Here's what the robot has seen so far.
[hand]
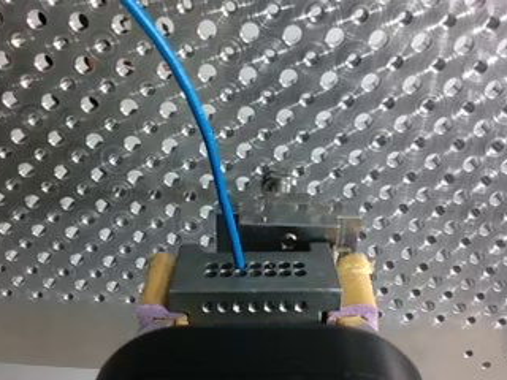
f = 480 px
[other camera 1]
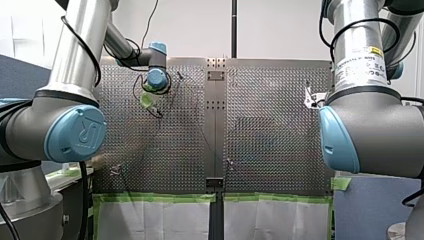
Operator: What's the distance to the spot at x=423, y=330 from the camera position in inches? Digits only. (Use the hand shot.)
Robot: 12.2
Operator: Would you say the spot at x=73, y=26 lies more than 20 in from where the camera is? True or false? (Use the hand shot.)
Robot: false
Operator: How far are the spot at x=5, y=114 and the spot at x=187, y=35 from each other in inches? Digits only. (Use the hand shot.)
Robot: 4.2
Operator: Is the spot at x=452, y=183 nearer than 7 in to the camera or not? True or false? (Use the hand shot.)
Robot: false
